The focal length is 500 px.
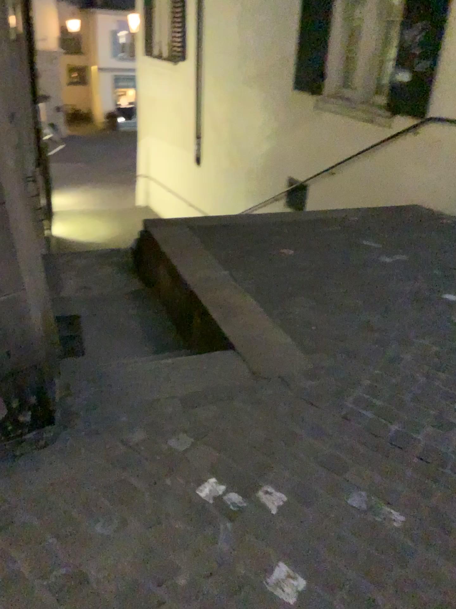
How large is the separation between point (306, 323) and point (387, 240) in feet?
5.81

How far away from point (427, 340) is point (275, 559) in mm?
1660

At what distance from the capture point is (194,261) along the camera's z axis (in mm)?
3664

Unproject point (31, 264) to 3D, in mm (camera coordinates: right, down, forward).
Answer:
(-689, -119, 1774)

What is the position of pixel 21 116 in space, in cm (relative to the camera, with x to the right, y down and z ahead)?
(-84, -74, 206)

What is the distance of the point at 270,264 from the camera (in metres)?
3.66

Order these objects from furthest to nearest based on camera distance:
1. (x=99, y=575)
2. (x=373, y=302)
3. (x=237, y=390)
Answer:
(x=373, y=302) → (x=237, y=390) → (x=99, y=575)

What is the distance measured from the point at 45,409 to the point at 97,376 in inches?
16.1

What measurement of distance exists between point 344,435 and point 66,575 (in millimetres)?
1129

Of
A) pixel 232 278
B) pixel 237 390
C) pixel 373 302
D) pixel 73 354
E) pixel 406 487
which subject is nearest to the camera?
pixel 406 487

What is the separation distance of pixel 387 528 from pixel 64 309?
2.97 meters

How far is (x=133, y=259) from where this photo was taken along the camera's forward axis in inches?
190

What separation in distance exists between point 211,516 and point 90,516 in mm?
375

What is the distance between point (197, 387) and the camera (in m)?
2.29

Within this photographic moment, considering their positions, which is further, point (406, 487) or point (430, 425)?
point (430, 425)

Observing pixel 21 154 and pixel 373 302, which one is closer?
pixel 21 154

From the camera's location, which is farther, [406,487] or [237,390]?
[237,390]

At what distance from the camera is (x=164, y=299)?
13.3 ft

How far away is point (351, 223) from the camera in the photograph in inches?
185

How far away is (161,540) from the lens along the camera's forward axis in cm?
150

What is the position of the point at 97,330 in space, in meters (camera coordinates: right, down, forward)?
(-0.94, 0.24, 3.67)

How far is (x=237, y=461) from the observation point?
1846mm

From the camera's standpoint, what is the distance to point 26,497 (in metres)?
1.60
